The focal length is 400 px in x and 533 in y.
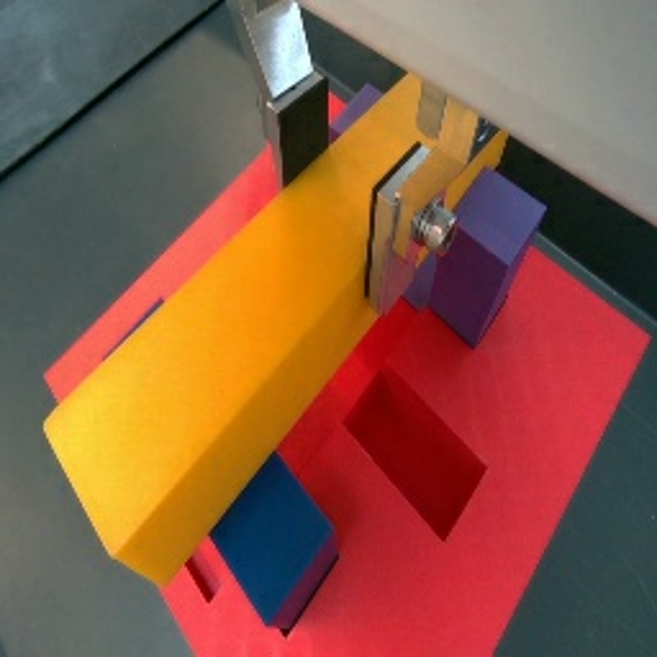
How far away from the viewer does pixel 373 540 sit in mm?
177

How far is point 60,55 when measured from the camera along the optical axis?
36.9cm

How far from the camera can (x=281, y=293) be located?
0.428 feet

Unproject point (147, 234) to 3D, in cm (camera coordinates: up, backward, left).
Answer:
(5.7, -32.3, 14.0)

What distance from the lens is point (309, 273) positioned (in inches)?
5.30

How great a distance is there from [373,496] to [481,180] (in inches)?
4.61

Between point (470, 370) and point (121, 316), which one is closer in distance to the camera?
point (470, 370)

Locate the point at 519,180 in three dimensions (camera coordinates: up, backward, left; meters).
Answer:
(0.079, -0.285, -0.142)

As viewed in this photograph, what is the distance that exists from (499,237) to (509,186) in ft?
0.07

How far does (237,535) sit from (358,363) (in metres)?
0.11

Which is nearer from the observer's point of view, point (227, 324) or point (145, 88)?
point (227, 324)

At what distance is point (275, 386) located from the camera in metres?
0.12

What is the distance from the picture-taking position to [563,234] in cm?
28.1

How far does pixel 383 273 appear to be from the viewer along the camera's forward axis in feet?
0.43

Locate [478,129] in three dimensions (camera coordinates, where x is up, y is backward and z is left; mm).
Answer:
(38, -101, -40)

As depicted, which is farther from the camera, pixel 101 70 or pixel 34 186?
pixel 101 70

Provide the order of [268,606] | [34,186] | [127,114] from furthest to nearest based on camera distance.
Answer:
[127,114] → [34,186] → [268,606]

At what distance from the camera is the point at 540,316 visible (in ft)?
0.69

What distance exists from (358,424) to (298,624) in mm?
96

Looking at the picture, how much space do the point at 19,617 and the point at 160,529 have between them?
0.635 ft

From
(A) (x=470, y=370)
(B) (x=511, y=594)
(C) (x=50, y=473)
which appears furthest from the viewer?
(C) (x=50, y=473)

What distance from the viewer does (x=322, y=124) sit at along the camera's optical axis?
0.15 meters

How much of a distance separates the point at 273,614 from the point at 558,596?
17.3cm
